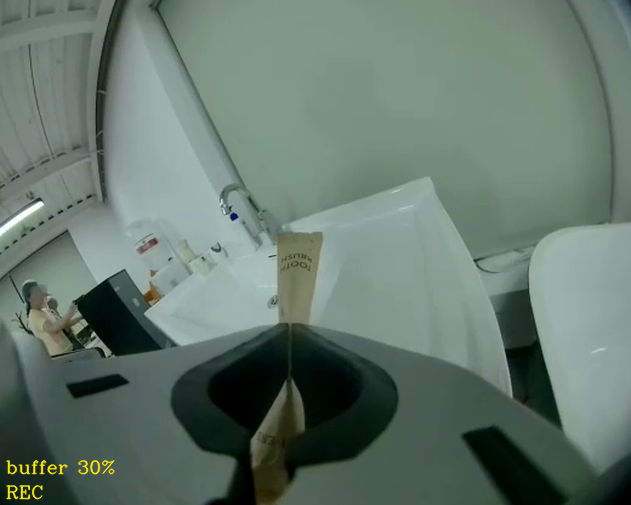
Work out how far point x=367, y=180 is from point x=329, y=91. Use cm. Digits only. 33.7
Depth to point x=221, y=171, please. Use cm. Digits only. 75.6
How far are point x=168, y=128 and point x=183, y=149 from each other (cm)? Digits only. 17.3
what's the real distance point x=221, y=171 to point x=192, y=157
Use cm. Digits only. 15.6
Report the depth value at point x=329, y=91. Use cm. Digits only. 48.3
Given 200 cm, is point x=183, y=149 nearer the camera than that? yes
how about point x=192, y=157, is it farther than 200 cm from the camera no
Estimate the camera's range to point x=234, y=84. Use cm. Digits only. 55.3
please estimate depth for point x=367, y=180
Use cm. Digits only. 61.6
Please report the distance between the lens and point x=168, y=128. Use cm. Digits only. 61.8
